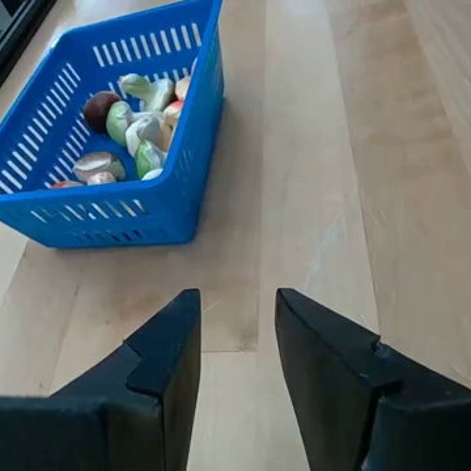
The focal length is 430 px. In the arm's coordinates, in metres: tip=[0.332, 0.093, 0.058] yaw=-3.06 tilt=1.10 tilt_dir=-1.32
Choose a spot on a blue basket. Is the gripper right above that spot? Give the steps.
Blue basket: pixel (126, 213)
Going straight down, the gripper lands at: (285, 402)
Error right in the picture: about -0.054 m
Error up in the picture: about 0.076 m
Picture right, in the arm's axes = (cos(yaw), sin(yaw)) = (cos(-3.06), sin(-3.06)) = (-0.997, -0.082)
Picture up, in the arm's axes = (-sin(yaw), cos(yaw)) = (0.082, -0.997)
Move = error right * picture right + error up * picture up = -0.054 * (-0.997, -0.082) + 0.076 * (0.082, -0.997) = (0.060, -0.071) m
New position = tip + move = (0.332, 0.093) + (0.060, -0.071) = (0.392, 0.022) m
Length of the move = sqrt(0.060^2 + (-0.071)^2) = 0.093 m
Lined up (within 0.02 m)? 0.093 >= 0.02, so no
